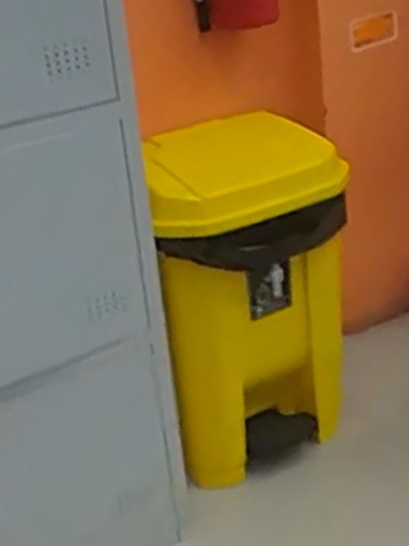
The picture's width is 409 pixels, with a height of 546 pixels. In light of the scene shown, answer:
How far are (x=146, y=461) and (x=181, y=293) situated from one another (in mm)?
298

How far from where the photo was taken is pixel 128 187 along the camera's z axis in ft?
3.83

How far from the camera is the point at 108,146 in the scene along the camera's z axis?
3.722 ft

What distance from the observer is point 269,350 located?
1.49m

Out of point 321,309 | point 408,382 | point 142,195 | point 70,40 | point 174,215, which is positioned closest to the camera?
point 70,40

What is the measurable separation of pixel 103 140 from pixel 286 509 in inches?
36.28

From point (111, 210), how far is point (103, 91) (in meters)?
0.18

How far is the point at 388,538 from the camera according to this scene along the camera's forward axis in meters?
1.65

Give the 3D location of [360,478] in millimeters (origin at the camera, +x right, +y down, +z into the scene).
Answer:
(292, 385, 1658)

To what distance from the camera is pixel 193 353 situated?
1489 millimetres

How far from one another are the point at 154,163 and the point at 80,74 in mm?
308

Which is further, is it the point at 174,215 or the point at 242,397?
the point at 242,397

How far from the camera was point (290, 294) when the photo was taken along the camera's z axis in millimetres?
1438

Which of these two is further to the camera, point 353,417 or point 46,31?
point 353,417

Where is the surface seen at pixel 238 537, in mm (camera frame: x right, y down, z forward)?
(67, 527, 1765)

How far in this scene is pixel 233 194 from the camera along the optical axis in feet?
4.38

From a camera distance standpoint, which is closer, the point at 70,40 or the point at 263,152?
the point at 70,40

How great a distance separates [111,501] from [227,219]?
0.57 meters

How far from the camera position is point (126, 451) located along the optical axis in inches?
58.96

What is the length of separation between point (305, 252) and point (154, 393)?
1.106ft

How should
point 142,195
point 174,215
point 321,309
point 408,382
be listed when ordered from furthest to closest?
point 408,382 → point 321,309 → point 174,215 → point 142,195

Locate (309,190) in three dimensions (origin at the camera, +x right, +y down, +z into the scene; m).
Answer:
(0.164, -0.131, 1.327)

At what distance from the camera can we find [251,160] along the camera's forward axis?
136.0cm
